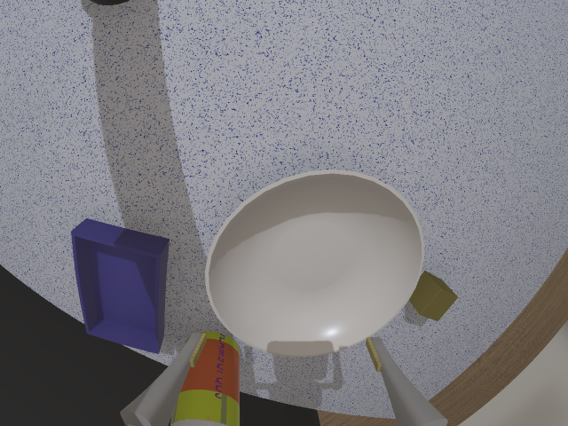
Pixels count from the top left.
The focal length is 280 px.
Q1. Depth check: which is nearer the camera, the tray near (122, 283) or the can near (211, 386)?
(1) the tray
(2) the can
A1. (2) the can

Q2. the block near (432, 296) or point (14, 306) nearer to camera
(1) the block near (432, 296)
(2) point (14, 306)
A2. (1) the block near (432, 296)

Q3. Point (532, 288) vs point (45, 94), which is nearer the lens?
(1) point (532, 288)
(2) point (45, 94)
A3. (2) point (45, 94)

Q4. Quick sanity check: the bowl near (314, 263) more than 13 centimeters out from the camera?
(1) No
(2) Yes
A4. (2) Yes

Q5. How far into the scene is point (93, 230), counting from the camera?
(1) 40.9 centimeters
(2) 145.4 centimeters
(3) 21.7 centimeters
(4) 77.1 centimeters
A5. (3) 21.7 centimeters

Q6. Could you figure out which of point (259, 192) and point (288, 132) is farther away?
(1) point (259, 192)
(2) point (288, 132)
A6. (2) point (288, 132)

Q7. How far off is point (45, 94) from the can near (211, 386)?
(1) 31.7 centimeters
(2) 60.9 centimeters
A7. (1) 31.7 centimeters

